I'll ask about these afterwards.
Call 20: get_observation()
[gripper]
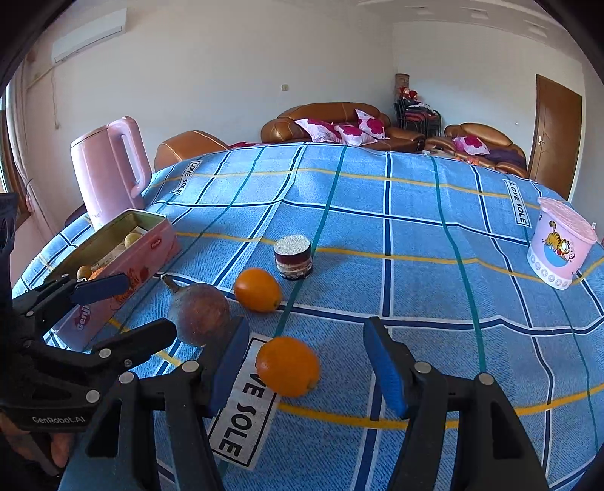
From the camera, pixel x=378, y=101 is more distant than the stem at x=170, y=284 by 289.5 centimeters.
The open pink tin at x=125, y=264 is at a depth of 19.4 centimeters.
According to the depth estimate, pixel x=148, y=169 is 34.6 centimeters from the camera.
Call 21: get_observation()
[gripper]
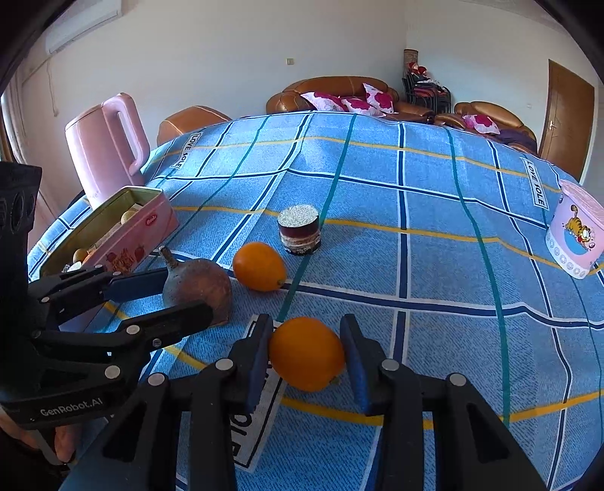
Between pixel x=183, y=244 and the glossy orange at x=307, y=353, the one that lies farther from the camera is pixel x=183, y=244.
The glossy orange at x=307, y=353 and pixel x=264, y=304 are 6.9 centimeters apart.
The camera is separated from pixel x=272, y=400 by 11.1 centimeters.
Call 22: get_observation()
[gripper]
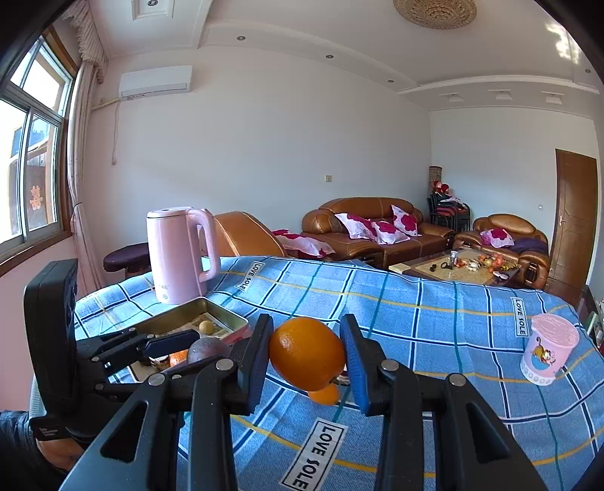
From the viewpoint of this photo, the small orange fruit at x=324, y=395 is 23.4 centimeters away.
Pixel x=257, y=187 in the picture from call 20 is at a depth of 35.5 centimeters.
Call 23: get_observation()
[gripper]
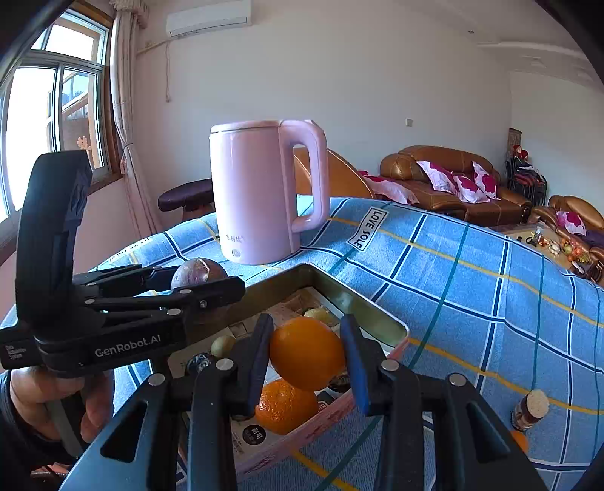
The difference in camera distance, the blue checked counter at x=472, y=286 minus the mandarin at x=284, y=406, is 11.9 centimeters.
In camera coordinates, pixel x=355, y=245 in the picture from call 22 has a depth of 214.2 centimeters.
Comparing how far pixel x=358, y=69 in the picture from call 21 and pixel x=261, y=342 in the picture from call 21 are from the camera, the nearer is pixel x=261, y=342 in the picture from call 21.
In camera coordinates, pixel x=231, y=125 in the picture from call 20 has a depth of 207.6 centimeters.
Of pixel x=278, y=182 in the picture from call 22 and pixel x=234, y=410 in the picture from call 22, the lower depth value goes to pixel x=234, y=410 in the picture from call 22.
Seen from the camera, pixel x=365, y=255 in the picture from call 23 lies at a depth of 34.3 centimeters.
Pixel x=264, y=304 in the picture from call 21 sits 15.8 centimeters from the camera.
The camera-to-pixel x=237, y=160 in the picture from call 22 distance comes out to 224.2 centimeters.
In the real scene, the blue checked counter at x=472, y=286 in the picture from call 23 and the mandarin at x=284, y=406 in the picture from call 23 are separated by 27.6 centimeters, point to point.
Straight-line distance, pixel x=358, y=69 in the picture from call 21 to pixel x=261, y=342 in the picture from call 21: 364.7 centimeters.
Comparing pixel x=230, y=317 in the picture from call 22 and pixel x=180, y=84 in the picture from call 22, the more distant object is pixel x=180, y=84 in the picture from call 22.
